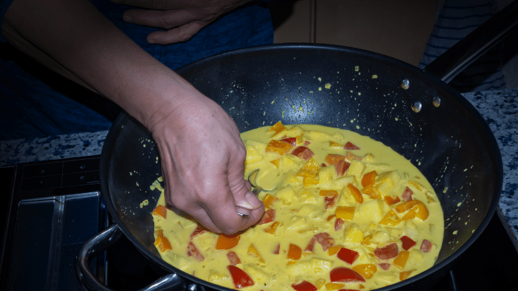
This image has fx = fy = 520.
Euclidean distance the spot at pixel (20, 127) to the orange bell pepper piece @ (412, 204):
16.8 inches
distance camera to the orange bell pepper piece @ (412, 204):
18.0 inches
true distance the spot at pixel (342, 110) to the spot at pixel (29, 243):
12.4 inches
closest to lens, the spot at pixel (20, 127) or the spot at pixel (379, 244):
the spot at pixel (379, 244)
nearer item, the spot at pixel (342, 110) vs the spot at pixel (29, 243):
the spot at pixel (29, 243)
